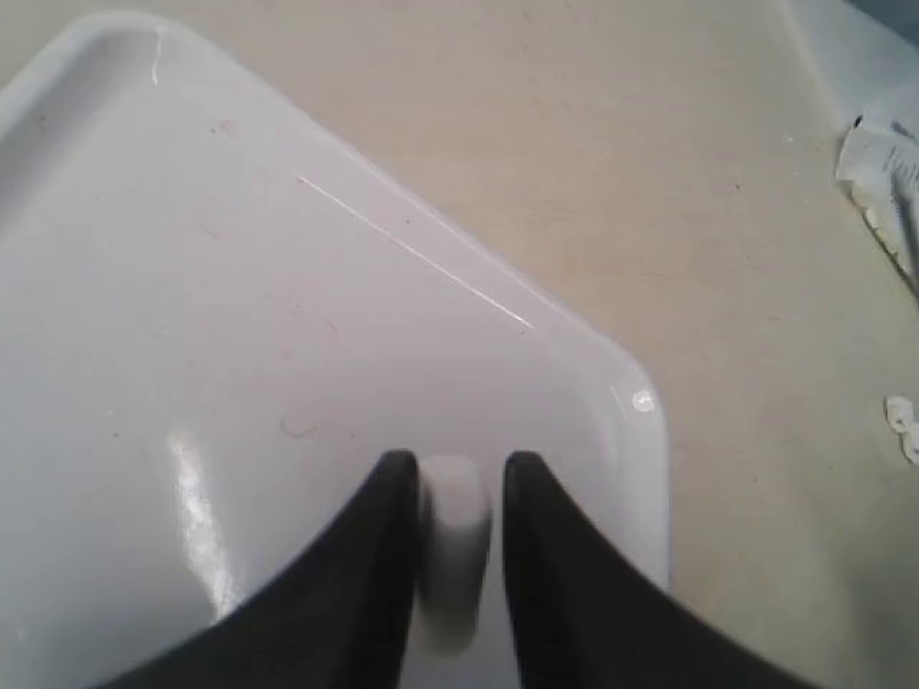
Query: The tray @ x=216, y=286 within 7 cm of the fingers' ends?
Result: nope
